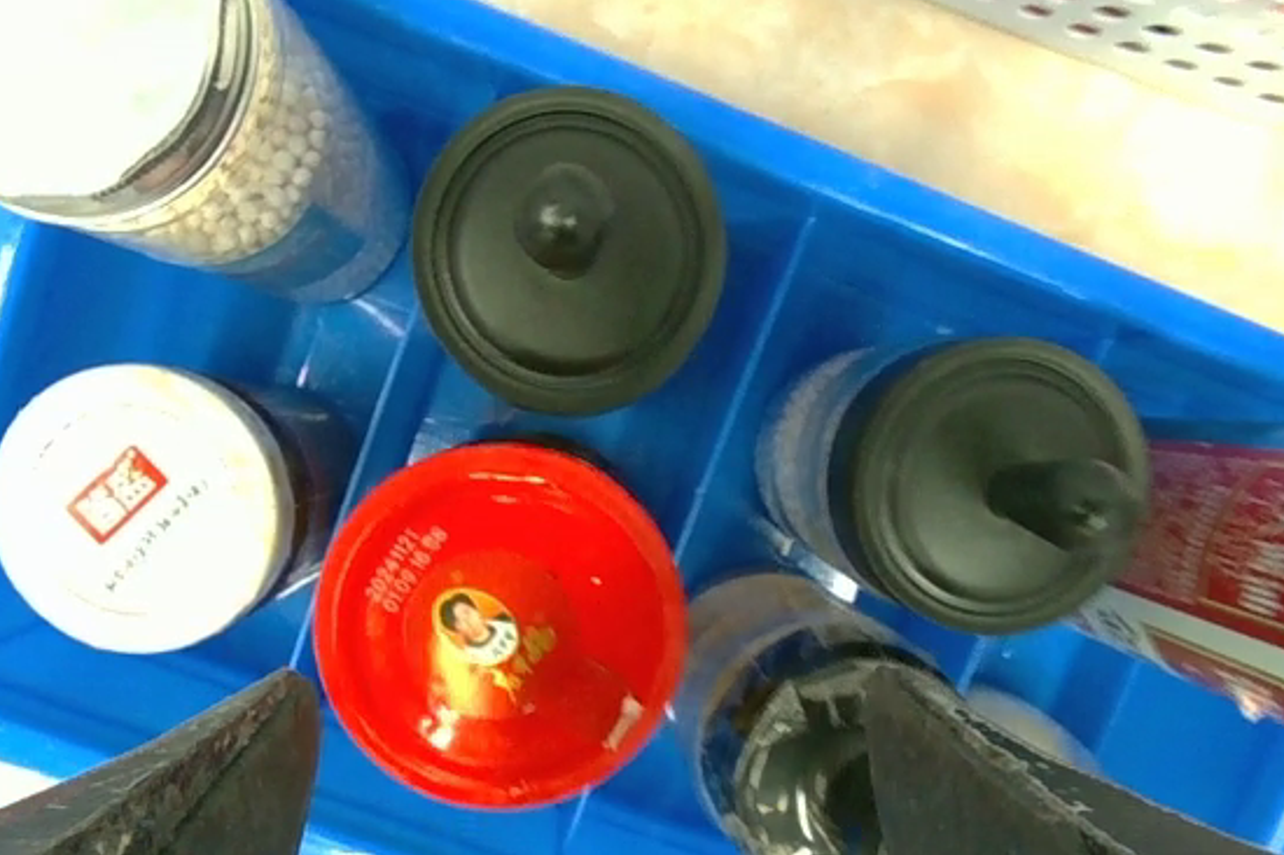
- required jaw opening for the red-lidded jar at (498, 589): 0.065 m
- the tray at (869, 262) z distance from camera: 0.260 m
- camera-to-red-lidded jar at (498, 589) distance: 0.176 m
